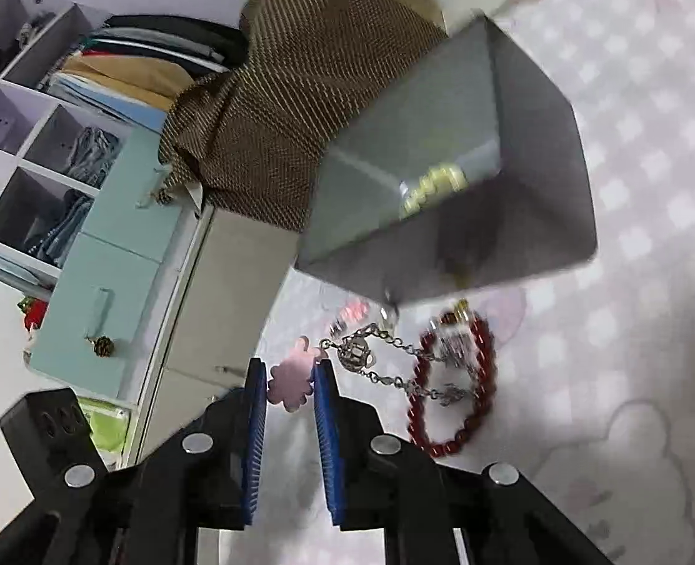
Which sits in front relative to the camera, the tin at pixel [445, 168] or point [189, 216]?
the tin at pixel [445, 168]
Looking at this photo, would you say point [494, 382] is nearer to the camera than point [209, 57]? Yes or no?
yes
